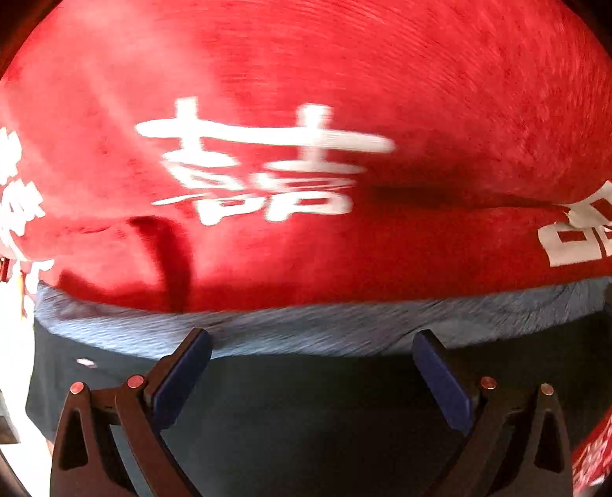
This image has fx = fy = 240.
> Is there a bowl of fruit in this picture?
No, there isn't.
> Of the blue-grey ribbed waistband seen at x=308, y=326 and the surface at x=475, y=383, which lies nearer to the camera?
the surface at x=475, y=383
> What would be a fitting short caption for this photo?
Gripper over red and dark fabrics
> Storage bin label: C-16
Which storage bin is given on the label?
The storage bin given is C-16.
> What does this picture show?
A close-up of red fabric with white character-like designs above a dark garment with a blue-grey band, with two gripper fingers reaching in from the bottom.
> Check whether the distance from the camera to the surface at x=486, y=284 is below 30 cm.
yes
